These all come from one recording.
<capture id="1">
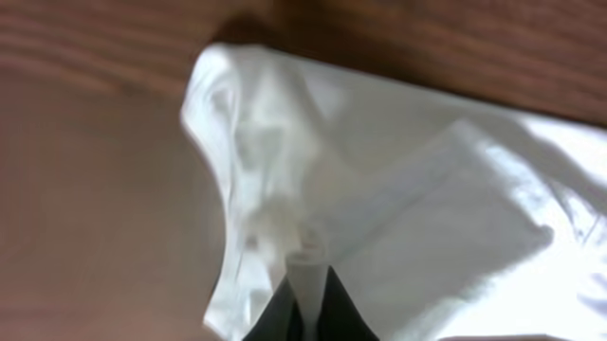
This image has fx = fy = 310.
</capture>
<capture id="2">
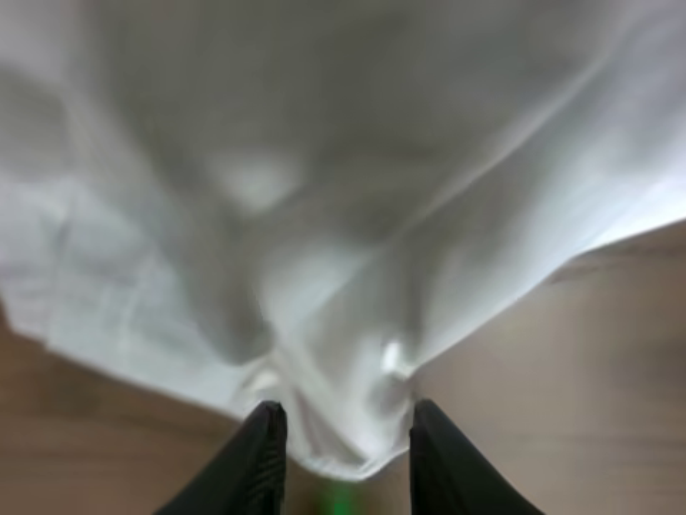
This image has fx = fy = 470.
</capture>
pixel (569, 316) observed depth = 12.1 cm
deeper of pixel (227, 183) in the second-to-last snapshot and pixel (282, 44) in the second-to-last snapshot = pixel (227, 183) in the second-to-last snapshot
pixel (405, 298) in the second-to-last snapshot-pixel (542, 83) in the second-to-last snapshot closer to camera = pixel (542, 83) in the second-to-last snapshot
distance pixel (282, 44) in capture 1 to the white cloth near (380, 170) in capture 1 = 9.5 cm
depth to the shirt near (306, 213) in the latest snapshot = 11.0 cm
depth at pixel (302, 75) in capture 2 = 9.1 cm
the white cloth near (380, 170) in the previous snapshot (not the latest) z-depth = 19.3 cm
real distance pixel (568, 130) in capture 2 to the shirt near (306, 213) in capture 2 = 5.8 cm
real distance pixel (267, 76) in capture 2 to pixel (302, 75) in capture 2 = 0.7 cm
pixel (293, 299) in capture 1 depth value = 7.0 cm
